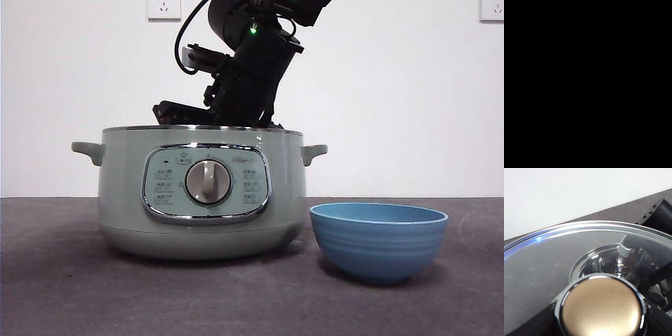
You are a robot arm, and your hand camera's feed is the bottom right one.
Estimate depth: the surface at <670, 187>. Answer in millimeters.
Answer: Approx. 1078 millimeters
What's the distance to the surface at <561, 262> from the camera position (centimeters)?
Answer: Approx. 20.1 centimeters
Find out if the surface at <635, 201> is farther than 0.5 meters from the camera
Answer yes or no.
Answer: Yes
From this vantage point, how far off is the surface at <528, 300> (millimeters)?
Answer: Approx. 183 millimeters
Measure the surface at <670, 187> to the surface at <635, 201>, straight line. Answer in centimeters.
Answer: Approx. 20.5 centimeters
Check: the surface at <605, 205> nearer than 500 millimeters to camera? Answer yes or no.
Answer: No
